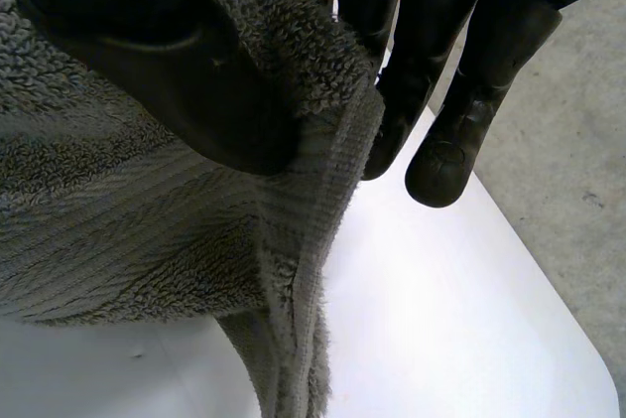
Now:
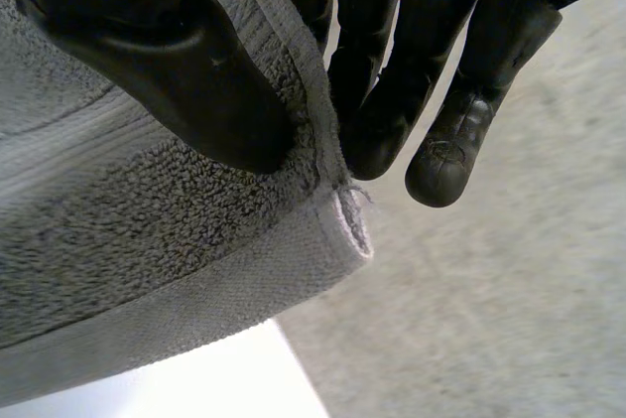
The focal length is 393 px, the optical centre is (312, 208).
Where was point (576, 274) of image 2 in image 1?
out of view
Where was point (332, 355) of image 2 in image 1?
[603, 272]
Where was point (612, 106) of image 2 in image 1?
out of view
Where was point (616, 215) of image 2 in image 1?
out of view
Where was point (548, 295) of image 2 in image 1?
out of view
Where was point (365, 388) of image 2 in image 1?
out of view
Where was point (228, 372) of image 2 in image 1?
[496, 279]
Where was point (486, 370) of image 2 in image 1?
out of view
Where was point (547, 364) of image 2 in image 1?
out of view
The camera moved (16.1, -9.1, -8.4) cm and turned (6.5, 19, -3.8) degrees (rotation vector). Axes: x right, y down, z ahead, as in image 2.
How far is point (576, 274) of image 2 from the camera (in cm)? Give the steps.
Same point in image 1: out of view, so can't triangulate
Depth by eye ≈ 57.6 cm
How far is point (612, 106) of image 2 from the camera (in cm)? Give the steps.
Same point in image 1: out of view, so can't triangulate
Depth by eye ≈ 54.4 cm
